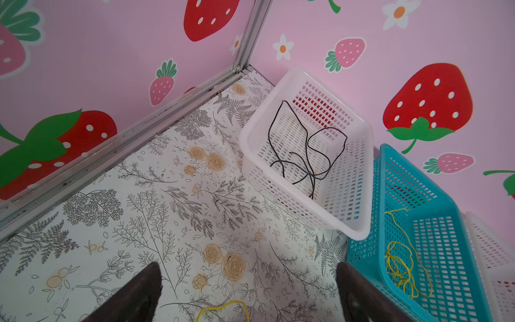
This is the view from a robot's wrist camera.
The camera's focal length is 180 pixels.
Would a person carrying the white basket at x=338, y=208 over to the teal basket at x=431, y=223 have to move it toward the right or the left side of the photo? right
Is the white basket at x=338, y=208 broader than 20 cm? Yes
